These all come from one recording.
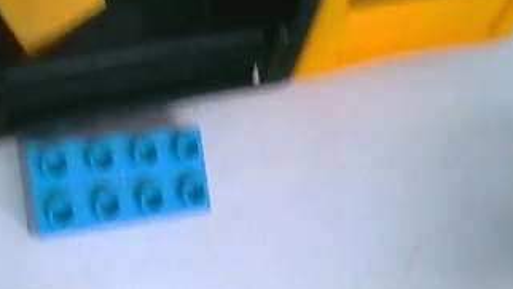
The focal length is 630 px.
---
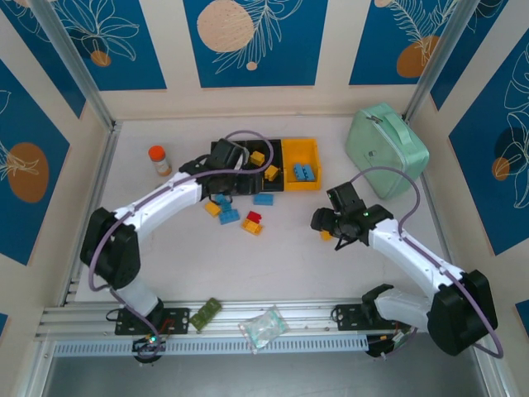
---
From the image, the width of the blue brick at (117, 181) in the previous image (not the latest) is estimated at 0.032 m.
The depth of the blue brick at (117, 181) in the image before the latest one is 0.216 m.
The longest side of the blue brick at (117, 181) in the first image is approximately 0.065 m.
